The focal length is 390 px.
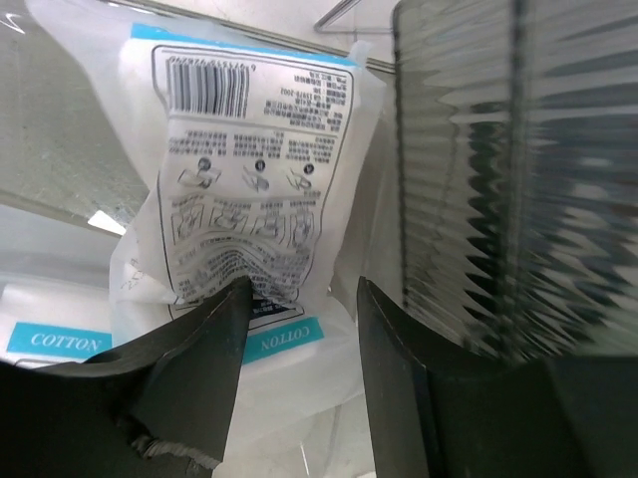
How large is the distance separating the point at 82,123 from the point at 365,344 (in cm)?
13.6

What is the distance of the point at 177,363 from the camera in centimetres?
7.3

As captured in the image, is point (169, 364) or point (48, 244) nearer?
point (169, 364)

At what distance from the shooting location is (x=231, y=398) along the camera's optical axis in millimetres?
118

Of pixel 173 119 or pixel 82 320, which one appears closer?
pixel 173 119

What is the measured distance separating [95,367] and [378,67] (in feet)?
0.553

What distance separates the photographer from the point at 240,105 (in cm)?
10.4

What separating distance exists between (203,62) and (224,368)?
0.082 metres

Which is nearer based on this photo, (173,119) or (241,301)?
(173,119)

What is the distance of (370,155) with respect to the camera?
7.51 inches

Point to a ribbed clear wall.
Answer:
(498, 169)

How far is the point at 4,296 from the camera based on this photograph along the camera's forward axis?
0.473 feet

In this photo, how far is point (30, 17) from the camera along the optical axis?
0.138 metres

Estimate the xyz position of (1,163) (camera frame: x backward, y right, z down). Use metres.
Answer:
(-0.147, -0.121, -0.031)

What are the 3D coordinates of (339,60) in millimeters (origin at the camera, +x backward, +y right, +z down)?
(-116, 6, -55)

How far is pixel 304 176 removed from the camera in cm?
12.1

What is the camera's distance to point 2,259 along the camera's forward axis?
0.155m

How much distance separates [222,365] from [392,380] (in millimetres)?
48
